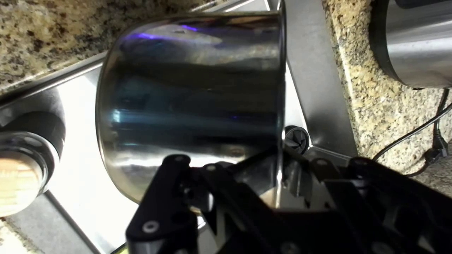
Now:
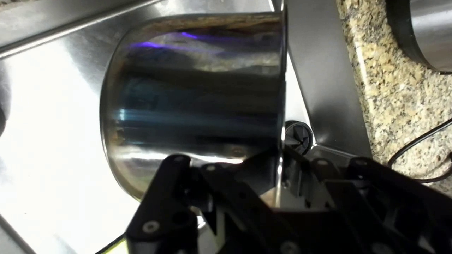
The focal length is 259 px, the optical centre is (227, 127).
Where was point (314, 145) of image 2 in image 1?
[310, 146]
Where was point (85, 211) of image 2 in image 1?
[123, 203]
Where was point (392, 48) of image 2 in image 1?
[374, 69]
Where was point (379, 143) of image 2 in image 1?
[363, 145]
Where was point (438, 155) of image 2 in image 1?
[414, 154]
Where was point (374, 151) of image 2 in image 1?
[359, 152]
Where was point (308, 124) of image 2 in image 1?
[305, 128]
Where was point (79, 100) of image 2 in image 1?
hidden
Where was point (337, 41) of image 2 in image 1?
[330, 63]
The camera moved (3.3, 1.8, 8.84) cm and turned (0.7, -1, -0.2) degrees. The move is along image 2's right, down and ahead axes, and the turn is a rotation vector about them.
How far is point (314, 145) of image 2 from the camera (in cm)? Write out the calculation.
In image 1: (310, 146)
Lens distortion: small
Corrected for the turn = (310, 146) rotated by (-0.7, 1, 0.2) degrees = (315, 150)
Shift in y = 150 - 145 = 5 px, too small to triangulate
Estimated depth ≈ 57.0 cm
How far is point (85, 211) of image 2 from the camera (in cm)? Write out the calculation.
In image 1: (123, 203)
Lens distortion: small
Corrected for the turn = (123, 203) rotated by (-0.7, 1, 0.2) degrees = (128, 206)
Shift in x = 128 - 85 = 43 px
Pixels from centre = 128 - 227 = -99 px
Depth = (focal length × move right - pixels from centre × move ahead) / shift = (259 × 3.3 - (-99) × 8.84) / 43 = (854.7 - (-875.16)) / 43 = 1729.86 / 43 = 40.2 cm
